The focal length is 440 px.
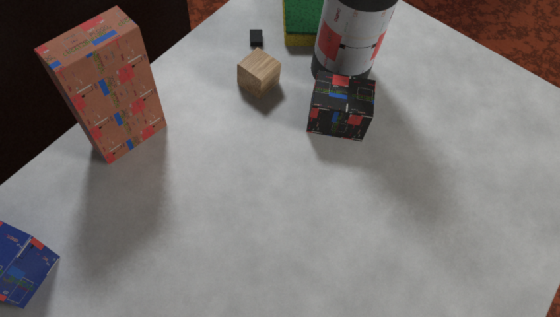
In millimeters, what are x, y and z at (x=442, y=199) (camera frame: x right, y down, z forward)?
(212, 54, 569)

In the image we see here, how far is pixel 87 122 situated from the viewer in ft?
1.548

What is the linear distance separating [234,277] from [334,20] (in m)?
0.330

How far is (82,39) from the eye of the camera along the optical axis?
41.7cm

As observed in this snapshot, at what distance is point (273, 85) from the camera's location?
0.629m

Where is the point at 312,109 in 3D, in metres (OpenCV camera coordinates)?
(0.041, -0.062, 0.553)

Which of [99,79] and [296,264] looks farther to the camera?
[296,264]

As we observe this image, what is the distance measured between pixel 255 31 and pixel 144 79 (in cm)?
23.7

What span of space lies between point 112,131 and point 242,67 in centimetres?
19.0

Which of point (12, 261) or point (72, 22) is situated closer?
point (12, 261)

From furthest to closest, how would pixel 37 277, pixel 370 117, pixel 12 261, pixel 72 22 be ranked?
pixel 72 22
pixel 370 117
pixel 37 277
pixel 12 261

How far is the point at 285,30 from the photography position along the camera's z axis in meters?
0.657

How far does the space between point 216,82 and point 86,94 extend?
0.720ft

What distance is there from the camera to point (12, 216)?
51.6 centimetres

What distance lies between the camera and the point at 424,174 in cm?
58.4

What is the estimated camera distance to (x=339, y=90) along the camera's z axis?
561mm

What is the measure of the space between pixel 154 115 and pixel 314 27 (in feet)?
0.897

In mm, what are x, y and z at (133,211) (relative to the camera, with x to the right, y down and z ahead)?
(-178, 65, 530)

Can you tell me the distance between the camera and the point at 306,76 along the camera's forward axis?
25.53 inches

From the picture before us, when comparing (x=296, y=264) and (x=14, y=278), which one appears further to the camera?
(x=296, y=264)

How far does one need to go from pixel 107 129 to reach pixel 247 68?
199 millimetres

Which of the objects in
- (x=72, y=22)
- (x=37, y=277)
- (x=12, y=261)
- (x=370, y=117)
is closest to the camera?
(x=12, y=261)

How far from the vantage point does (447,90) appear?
0.656 m
